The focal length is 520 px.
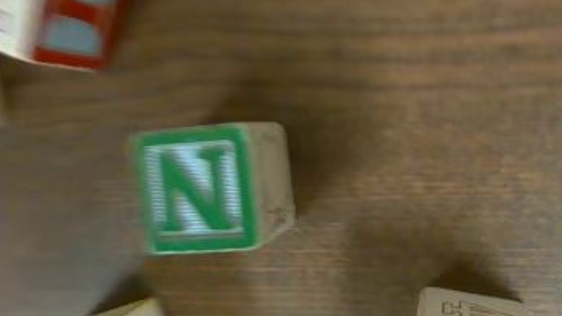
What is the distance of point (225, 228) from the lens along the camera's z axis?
0.126m

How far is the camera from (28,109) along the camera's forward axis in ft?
0.583

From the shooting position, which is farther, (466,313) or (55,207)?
(55,207)

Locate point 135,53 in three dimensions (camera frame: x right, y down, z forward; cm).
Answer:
(-4.3, -3.1, 16.5)

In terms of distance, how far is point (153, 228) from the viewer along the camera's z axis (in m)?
0.132

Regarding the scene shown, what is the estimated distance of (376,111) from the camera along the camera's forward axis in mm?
145

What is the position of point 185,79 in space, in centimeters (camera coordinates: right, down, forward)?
(-2.7, -2.3, 16.1)

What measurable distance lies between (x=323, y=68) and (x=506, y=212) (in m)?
0.065

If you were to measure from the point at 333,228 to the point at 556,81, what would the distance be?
7.3 centimetres

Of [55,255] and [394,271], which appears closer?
[394,271]

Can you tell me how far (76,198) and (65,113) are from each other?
0.027m

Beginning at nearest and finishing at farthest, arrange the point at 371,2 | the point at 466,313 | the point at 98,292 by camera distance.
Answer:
the point at 466,313
the point at 371,2
the point at 98,292

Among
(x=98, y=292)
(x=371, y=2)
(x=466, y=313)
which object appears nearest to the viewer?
(x=466, y=313)

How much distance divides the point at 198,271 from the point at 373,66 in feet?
0.268

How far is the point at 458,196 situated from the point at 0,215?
0.149m

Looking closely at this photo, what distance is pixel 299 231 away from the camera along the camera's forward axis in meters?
0.154

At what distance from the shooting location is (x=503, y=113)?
13.5cm

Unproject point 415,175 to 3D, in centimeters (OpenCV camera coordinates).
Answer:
(3.8, 0.5, 14.3)

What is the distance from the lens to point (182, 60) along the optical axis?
6.34 inches

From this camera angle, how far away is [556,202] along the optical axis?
0.132 metres

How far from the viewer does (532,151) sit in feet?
0.437

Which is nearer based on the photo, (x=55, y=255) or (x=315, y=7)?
(x=315, y=7)

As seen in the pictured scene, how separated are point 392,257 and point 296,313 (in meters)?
0.035
